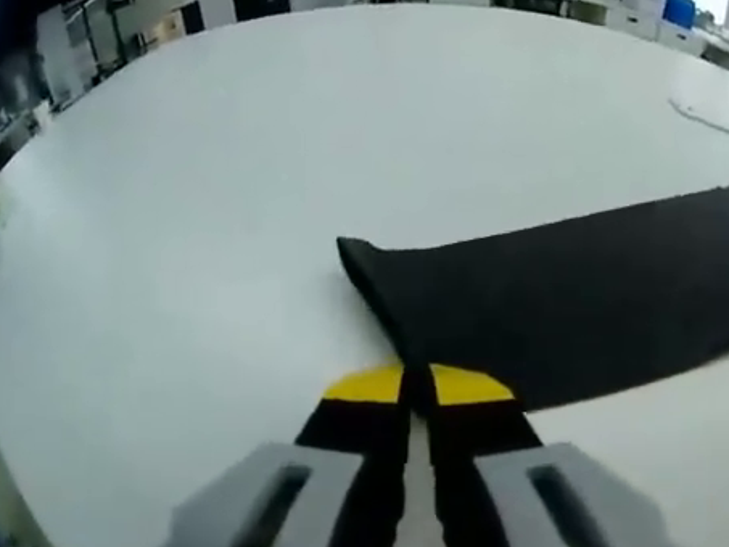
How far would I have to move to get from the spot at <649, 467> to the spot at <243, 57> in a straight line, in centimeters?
74.1
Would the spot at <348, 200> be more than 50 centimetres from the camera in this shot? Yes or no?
no
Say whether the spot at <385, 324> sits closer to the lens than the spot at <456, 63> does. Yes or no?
yes
